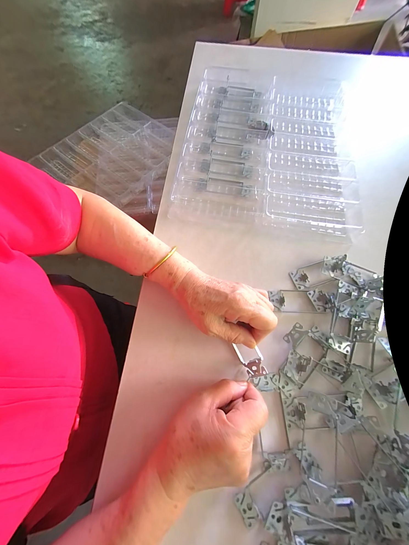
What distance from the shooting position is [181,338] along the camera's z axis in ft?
0.983

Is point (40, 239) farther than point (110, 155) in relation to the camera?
No

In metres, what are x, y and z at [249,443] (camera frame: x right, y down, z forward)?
(0.043, 0.167, 0.196)

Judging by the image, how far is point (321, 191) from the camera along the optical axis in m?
0.390

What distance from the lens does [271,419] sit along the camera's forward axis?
0.263 m

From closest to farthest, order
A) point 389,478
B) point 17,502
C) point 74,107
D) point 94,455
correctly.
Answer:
point 17,502, point 389,478, point 94,455, point 74,107

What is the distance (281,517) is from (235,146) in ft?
1.901

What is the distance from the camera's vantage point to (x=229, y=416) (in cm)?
20.6

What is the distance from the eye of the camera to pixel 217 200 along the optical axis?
391 mm

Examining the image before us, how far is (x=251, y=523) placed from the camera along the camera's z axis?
0.226 metres

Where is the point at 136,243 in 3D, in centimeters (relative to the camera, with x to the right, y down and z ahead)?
(-9.7, -4.2, 28.9)

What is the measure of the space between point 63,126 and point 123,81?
65.2cm

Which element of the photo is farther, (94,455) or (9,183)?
(94,455)

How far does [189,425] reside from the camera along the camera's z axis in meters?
0.209

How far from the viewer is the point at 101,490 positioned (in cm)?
23.2

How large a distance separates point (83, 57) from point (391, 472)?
3.028 m

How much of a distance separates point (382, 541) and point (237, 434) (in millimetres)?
223

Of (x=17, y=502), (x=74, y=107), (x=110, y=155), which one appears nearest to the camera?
(x=17, y=502)

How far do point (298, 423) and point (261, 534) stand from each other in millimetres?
118

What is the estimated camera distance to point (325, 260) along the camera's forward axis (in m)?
0.332

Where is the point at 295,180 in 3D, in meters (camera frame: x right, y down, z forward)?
(0.178, -0.182, 0.396)

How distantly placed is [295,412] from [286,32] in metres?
1.651
